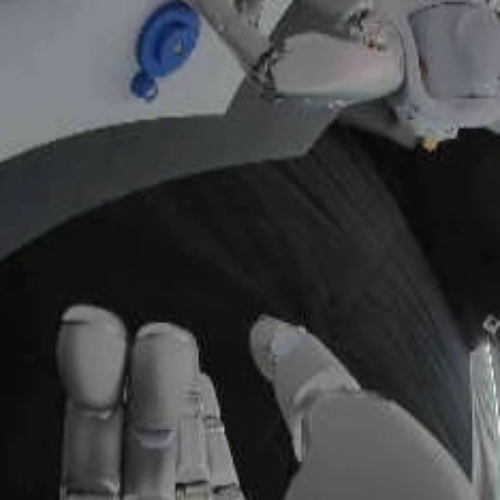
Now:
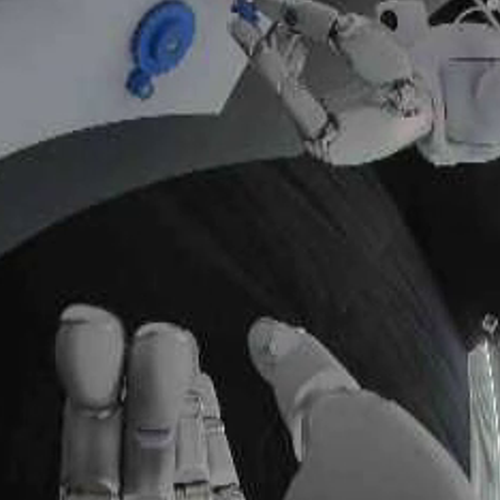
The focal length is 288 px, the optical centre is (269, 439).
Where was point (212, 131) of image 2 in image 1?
[216, 132]
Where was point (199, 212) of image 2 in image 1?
[201, 212]
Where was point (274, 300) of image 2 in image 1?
[275, 299]
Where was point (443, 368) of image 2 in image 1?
[444, 368]
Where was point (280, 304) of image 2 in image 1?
[282, 304]
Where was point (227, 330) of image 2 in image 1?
[228, 330]
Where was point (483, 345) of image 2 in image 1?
[485, 345]
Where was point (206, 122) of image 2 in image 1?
[210, 123]
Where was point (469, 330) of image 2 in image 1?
[470, 330]
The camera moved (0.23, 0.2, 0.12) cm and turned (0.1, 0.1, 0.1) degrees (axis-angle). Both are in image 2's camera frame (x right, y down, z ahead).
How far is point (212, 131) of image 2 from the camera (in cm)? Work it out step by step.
Same point in image 1: (216, 132)
Lens distortion: too large to triangulate
Depth ≈ 31.8 cm
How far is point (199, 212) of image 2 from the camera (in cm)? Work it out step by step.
Same point in image 1: (201, 212)
Lens distortion: too large to triangulate
Depth ≈ 88.4 cm
